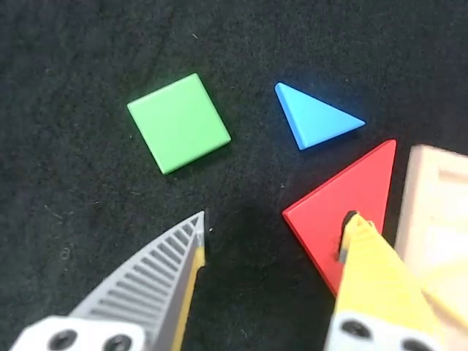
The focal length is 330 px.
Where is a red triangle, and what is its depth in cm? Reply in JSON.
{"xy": [360, 186], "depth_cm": 15.9}
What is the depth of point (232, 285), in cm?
15.6
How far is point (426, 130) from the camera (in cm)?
17.6
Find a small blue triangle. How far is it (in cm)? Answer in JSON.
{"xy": [316, 122], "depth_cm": 16.0}
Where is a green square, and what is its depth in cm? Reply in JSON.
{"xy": [179, 123], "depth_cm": 15.0}
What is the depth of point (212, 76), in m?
0.16
